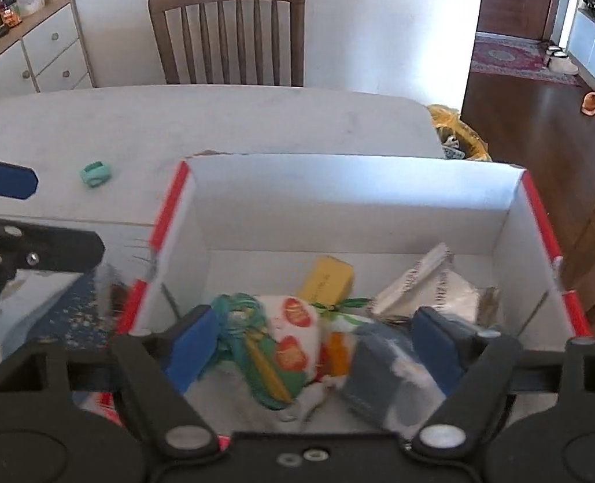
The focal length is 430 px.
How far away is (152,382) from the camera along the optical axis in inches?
2.91

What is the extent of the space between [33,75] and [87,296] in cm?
98.1

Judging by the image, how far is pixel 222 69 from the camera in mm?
1230

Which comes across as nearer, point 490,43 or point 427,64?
point 427,64

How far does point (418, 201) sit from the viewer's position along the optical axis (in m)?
0.347

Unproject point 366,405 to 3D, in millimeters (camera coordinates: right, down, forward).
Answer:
(45, 110, 269)

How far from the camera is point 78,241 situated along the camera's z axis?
6.59 inches

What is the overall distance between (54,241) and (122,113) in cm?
50.3

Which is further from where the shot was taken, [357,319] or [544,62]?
[544,62]

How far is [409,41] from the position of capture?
118.7cm

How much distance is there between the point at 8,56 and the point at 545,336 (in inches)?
49.10

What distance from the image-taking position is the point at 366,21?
3.785ft

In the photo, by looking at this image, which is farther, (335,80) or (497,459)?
(335,80)

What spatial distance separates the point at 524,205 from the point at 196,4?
1.082 meters

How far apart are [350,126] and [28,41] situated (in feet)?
3.300

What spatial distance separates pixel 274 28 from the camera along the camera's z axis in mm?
1116

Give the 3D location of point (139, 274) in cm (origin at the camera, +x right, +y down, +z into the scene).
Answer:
(-15.1, 3.3, 39.4)

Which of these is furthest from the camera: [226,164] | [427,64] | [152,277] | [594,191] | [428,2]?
[594,191]

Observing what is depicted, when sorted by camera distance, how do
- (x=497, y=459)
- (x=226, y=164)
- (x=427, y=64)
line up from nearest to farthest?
(x=497, y=459)
(x=226, y=164)
(x=427, y=64)

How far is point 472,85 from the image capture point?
2.105 meters

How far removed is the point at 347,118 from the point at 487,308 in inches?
13.11

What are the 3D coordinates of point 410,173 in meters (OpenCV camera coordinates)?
(0.088, -0.053, 0.327)

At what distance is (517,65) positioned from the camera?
2.248 meters
